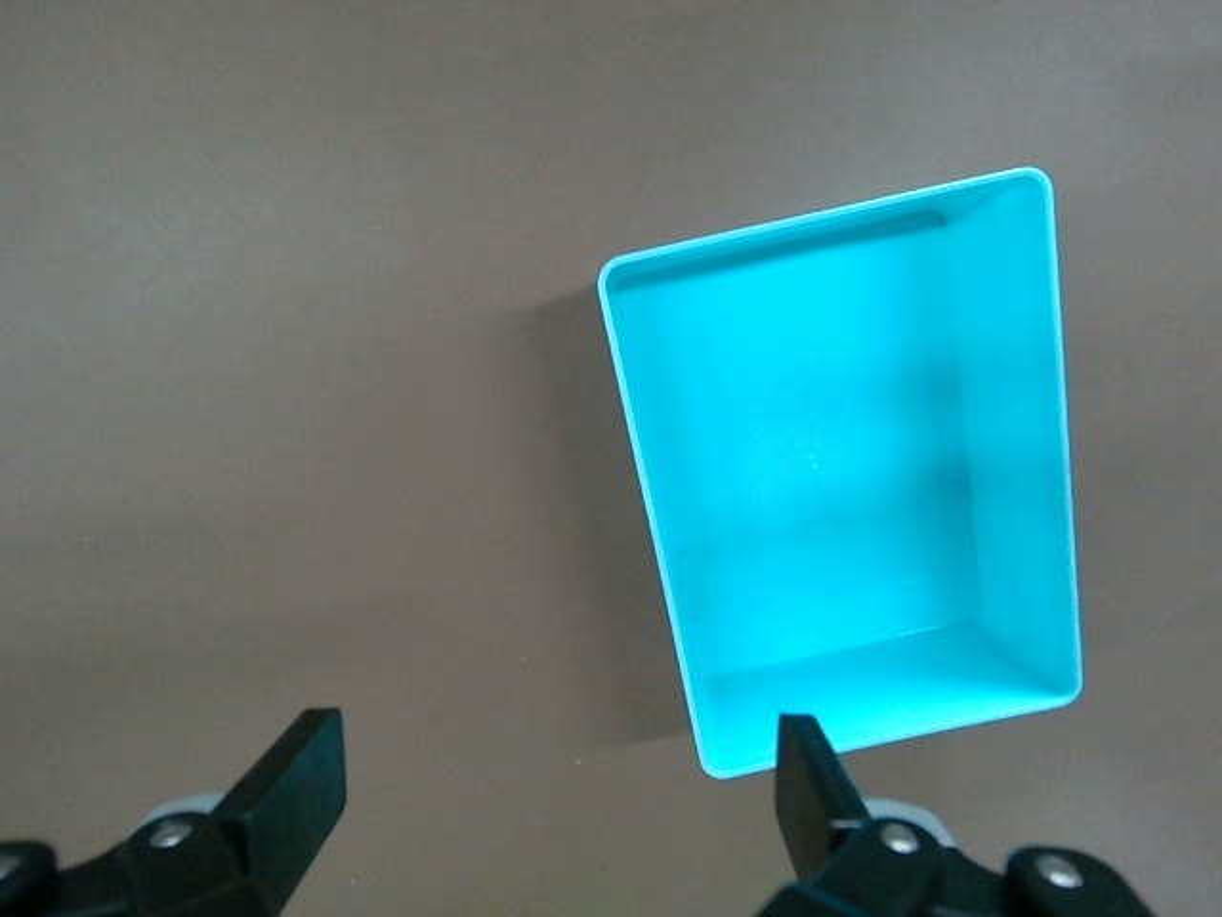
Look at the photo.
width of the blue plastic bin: 10.2 in.
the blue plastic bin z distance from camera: 20.0 in.
